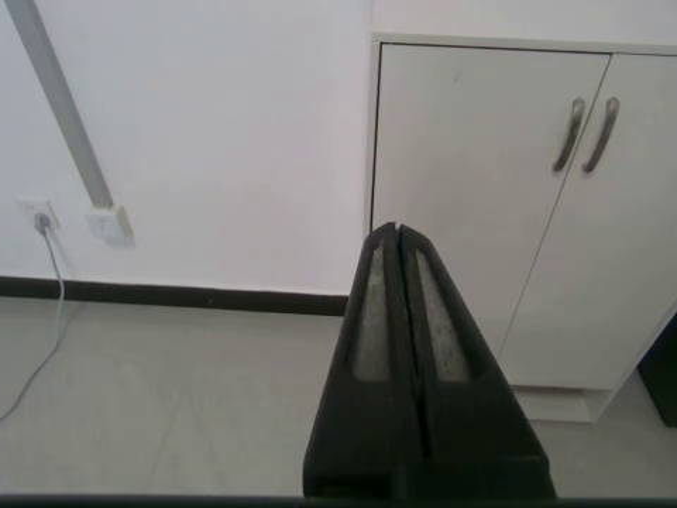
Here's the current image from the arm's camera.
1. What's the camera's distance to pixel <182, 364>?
97.3 cm
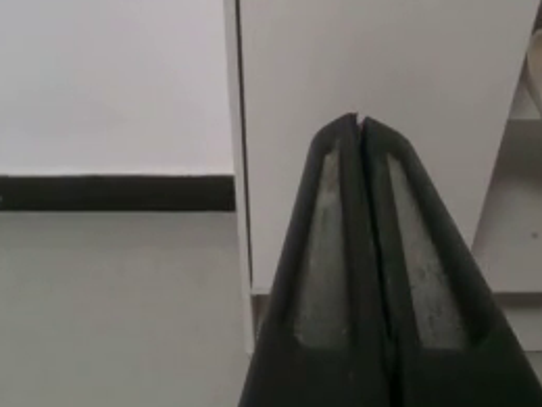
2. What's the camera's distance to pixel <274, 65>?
50.4 cm
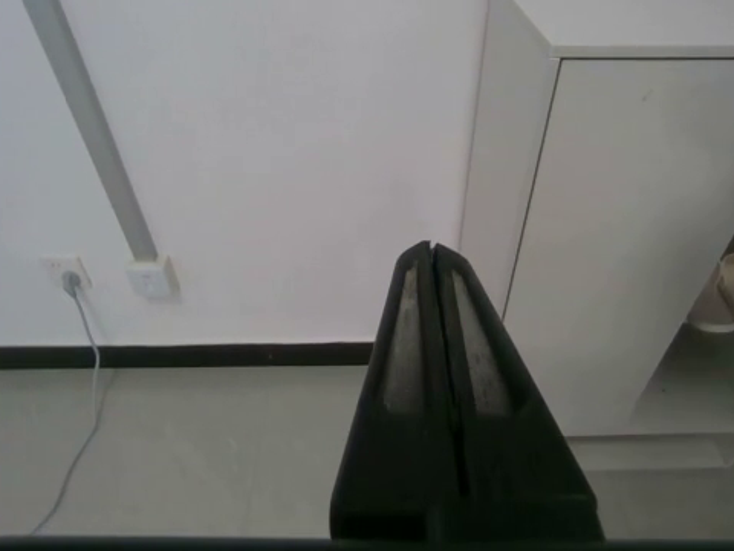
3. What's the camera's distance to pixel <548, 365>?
60.9 cm
